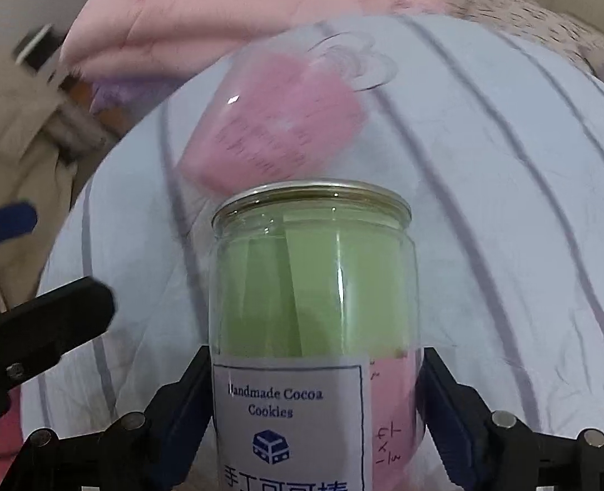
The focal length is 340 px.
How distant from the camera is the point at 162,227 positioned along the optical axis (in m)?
0.174

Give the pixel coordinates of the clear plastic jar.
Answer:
(310, 363)

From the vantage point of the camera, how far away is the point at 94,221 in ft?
0.610

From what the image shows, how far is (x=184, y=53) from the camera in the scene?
0.631 meters

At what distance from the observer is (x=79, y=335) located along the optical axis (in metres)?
0.079

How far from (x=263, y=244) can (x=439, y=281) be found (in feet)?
0.295

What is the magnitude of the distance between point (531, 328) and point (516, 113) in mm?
126

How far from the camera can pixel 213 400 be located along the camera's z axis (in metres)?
0.088

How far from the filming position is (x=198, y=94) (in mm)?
207

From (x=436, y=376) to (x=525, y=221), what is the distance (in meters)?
0.106

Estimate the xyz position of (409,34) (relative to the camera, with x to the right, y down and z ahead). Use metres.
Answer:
(0.073, -0.149, 0.199)

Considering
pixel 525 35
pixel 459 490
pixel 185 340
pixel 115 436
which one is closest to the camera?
pixel 115 436

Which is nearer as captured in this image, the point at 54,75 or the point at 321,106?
the point at 321,106

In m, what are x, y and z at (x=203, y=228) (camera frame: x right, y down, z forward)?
(-0.050, -0.009, 0.169)

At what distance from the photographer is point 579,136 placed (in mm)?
155

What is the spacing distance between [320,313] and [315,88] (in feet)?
0.310

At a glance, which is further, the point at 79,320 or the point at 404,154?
the point at 404,154

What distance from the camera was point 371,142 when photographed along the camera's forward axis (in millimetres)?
171
